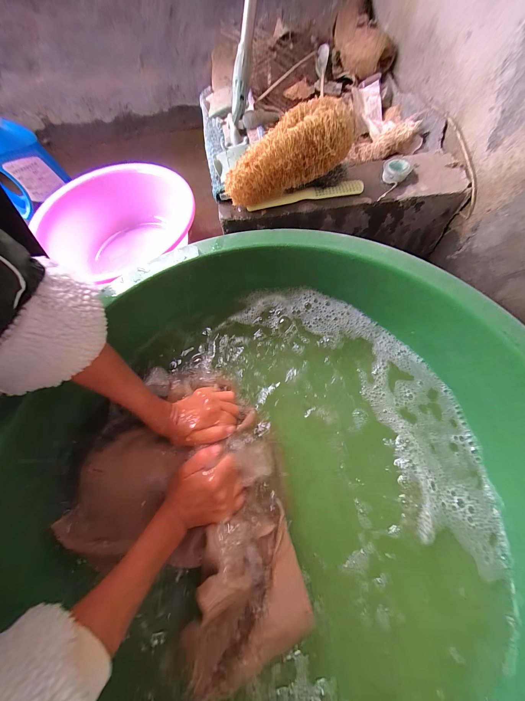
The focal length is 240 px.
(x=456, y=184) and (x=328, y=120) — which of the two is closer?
(x=328, y=120)

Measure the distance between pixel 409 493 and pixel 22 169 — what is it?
1131 millimetres

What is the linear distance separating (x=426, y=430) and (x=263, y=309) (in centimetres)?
34.4

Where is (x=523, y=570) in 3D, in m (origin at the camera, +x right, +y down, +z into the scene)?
(0.322, 0.270, 0.291)

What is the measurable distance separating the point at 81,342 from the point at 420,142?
2.420 feet

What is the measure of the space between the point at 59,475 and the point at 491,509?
0.645 m

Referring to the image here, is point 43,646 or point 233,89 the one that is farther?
point 233,89

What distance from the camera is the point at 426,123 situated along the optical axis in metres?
0.493

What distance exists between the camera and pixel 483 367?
34.8cm

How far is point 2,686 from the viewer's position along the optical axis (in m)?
0.151

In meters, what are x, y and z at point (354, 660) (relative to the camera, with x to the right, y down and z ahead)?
(0.107, 0.359, 0.275)

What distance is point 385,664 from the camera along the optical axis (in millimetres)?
270

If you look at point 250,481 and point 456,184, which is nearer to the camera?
point 250,481

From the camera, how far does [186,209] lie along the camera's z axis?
646 millimetres

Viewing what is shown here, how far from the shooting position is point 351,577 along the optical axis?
30.8cm

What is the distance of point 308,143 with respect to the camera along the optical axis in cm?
35.5

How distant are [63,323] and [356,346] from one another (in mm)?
421

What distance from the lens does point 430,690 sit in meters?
0.258

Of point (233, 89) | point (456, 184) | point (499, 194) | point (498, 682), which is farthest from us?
point (233, 89)

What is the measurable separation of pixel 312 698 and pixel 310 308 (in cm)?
50.6

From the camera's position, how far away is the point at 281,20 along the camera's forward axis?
0.723 metres

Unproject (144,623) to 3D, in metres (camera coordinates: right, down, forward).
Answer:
(-0.149, 0.343, 0.298)

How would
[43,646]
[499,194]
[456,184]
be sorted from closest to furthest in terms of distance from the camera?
[43,646], [499,194], [456,184]
